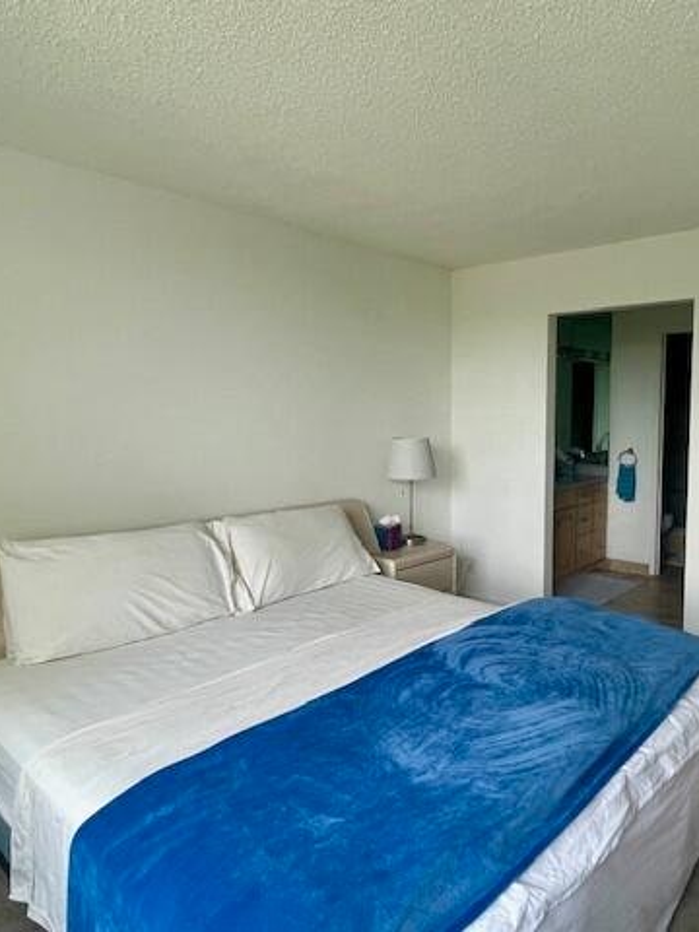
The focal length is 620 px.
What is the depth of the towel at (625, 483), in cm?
549.2
